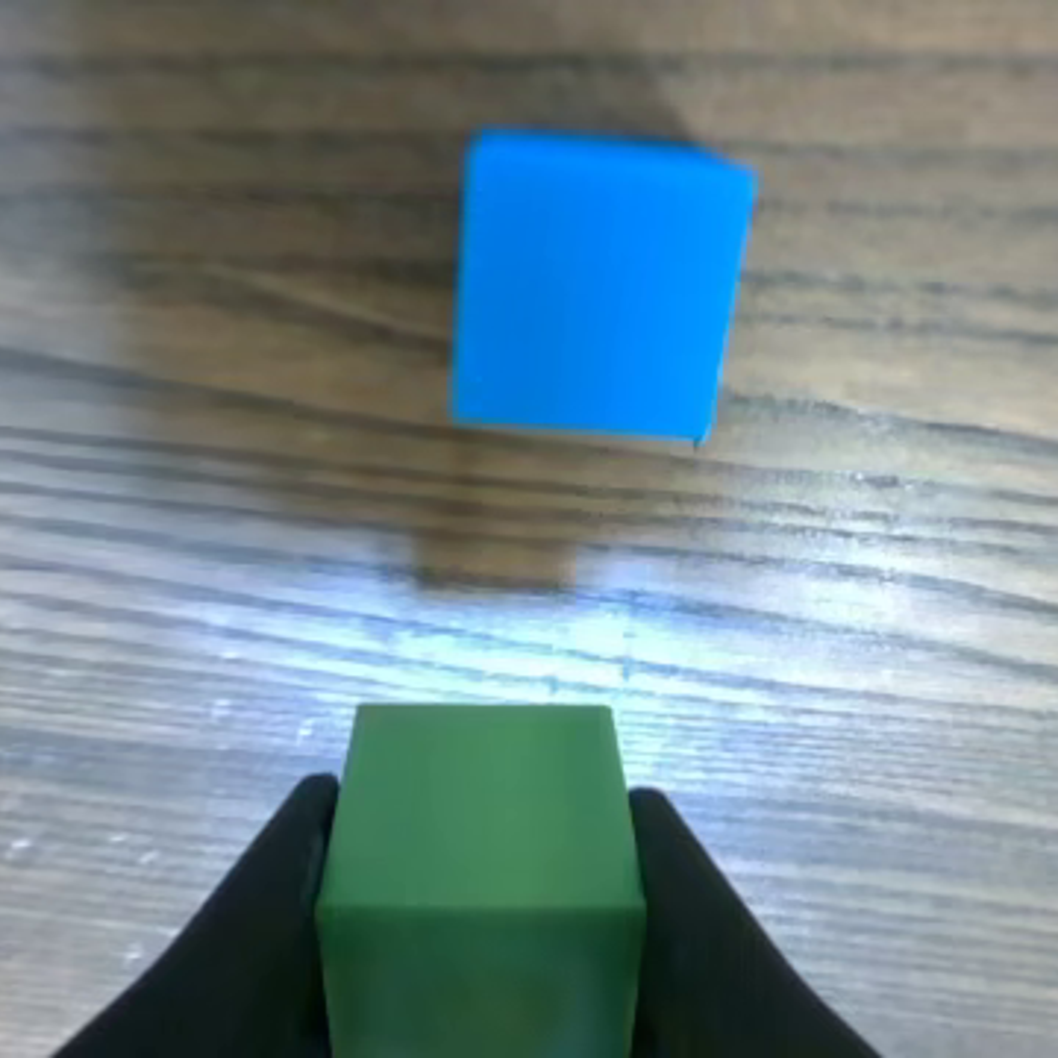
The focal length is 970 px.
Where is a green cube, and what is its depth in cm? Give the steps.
Pixel: (477, 891)
Endpoints: (324, 881), (639, 881)
Size in the image = 639 - 324 = 315 px
True size ≈ 2.5 cm
Depth = focal length * true size / size in the image = 970 * 2.5 / 315 = 7.7 cm
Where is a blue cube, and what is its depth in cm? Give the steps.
Pixel: (603, 218)
Endpoints: (458, 275), (734, 294)
Size in the image = sqrt((734 - 458)^2 + (294 - 275)^2) = 277 px
True size ≈ 2.6 cm
Depth = focal length * true size / size in the image = 970 * 2.6 / 277 = 9.1 cm
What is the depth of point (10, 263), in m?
0.117
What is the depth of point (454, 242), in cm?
11.4
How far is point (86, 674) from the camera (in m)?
0.143
